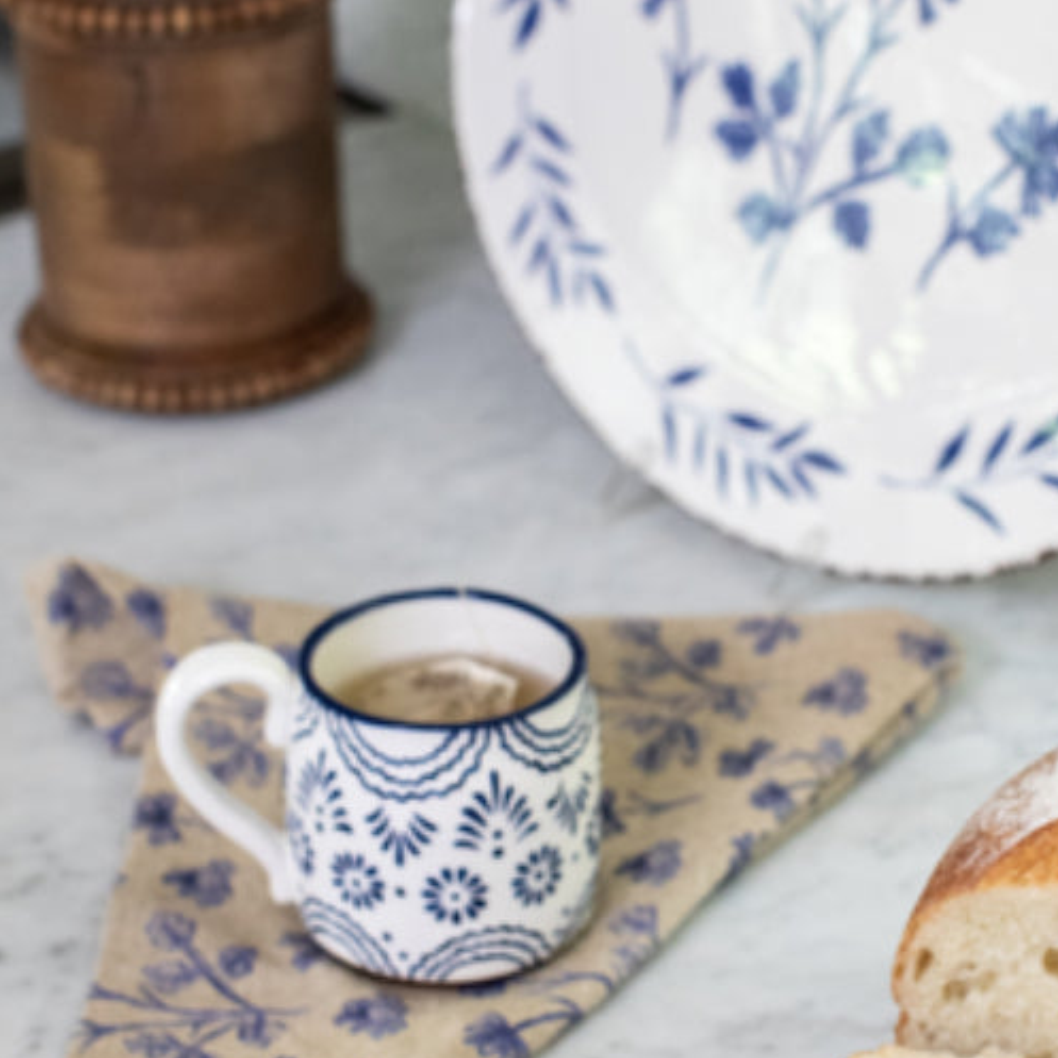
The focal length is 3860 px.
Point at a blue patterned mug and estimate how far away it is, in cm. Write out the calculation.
Pixel: (418, 786)
Edge pixels: (184, 658), (594, 884)
Apparent span = sqrt((594 - 184)**2 + (884 - 658)**2) = 468 px
Actual span ~ 13.2 cm
Depth = focal length * actual span / apparent span = 3860 * 13.2 / 468 = 108.9 cm
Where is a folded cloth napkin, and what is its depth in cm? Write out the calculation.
Pixel: (392, 1044)
Edge pixels: (101, 963), (950, 678)
Apparent span = sqrt((950 - 101)**2 + (963 - 678)**2) = 896 px
Actual span ~ 26.7 cm
Depth = focal length * actual span / apparent span = 3860 * 26.7 / 896 = 115.0 cm
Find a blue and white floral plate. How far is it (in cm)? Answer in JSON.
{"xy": [873, 118], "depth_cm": 135.3}
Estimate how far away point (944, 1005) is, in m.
1.026
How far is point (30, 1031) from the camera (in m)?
1.093
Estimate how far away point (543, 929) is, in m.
1.099
